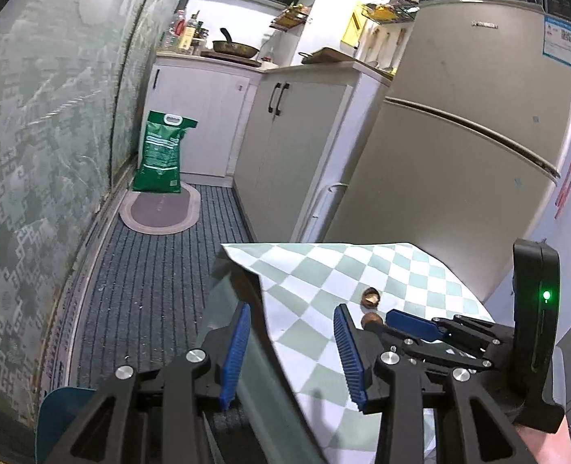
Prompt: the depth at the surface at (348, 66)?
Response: 18.6 in.

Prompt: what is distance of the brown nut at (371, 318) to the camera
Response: 7.9 in.

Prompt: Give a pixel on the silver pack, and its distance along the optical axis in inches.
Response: I can't find the silver pack in this picture.

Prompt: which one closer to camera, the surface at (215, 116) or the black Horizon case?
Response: I can't tell, because I don't see any black Horizon case.

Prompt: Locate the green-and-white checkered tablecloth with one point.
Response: (379, 278)

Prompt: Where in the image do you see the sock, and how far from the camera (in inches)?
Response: I can't spot any sock.

